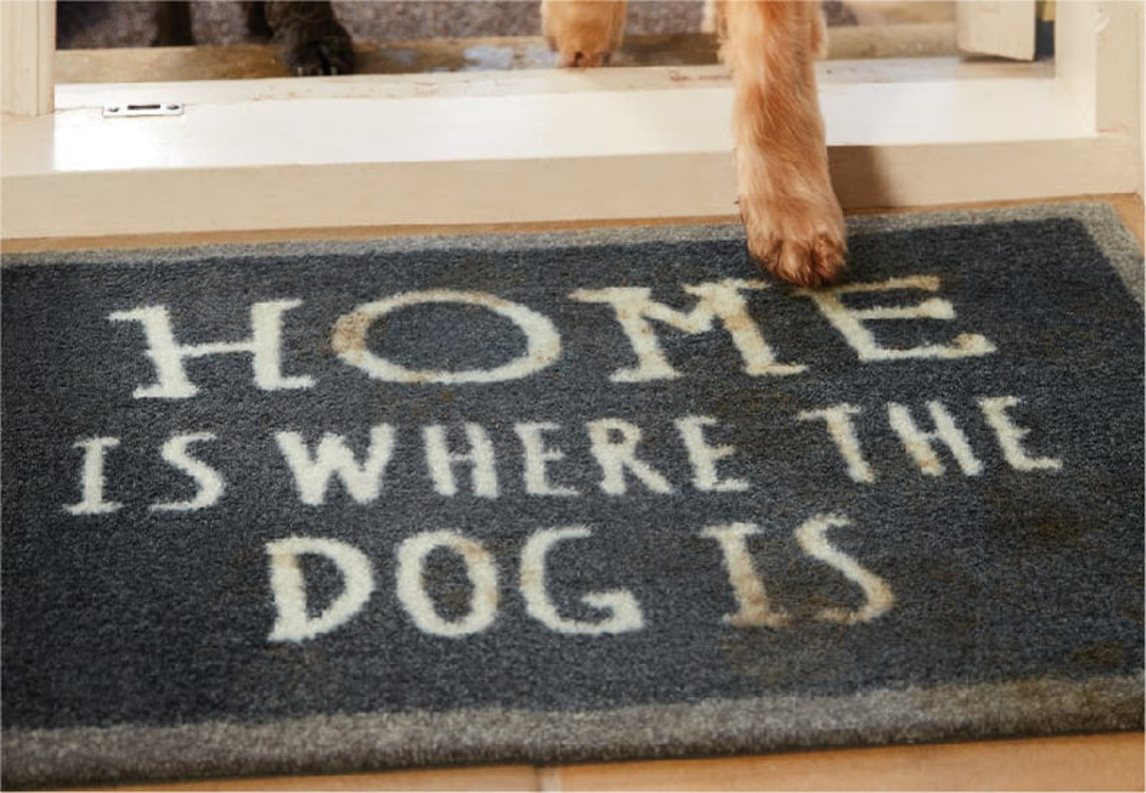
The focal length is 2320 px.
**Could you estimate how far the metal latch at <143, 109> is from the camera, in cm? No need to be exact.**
About 162 centimetres.

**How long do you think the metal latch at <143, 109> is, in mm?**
That's around 55 millimetres.

